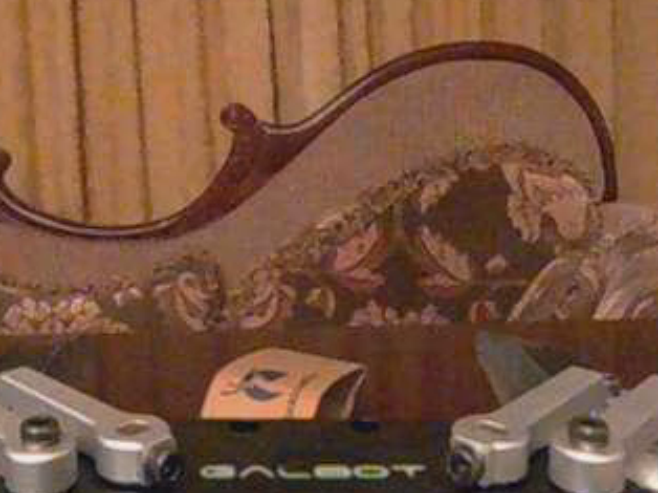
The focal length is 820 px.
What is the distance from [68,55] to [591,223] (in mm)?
1489

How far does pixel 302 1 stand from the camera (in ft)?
7.338

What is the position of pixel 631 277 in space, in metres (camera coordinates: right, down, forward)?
(0.403, 0.039, 1.154)

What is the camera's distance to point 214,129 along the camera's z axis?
7.594ft

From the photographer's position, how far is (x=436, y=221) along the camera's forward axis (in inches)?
60.98

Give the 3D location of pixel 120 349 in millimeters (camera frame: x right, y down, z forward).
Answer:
(-153, 75, 599)

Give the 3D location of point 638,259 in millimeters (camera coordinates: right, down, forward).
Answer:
(426, 14, 1193)

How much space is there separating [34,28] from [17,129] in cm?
29.6

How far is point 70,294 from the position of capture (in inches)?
63.64

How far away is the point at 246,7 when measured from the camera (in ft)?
7.286

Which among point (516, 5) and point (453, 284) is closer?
point (453, 284)

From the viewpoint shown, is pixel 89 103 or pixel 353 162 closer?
pixel 353 162

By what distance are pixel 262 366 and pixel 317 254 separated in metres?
1.145

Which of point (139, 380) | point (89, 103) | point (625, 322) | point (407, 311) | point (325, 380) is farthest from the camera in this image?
point (89, 103)

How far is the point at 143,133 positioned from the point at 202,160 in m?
0.187

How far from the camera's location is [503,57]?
70.00 inches

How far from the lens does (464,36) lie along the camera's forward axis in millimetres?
2275

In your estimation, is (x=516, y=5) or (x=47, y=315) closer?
(x=47, y=315)

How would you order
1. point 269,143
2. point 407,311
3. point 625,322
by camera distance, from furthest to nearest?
point 269,143 → point 407,311 → point 625,322

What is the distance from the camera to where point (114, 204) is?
2348 mm

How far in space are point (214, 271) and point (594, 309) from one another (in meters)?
0.771

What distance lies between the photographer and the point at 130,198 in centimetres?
234.5

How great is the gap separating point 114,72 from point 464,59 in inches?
40.71
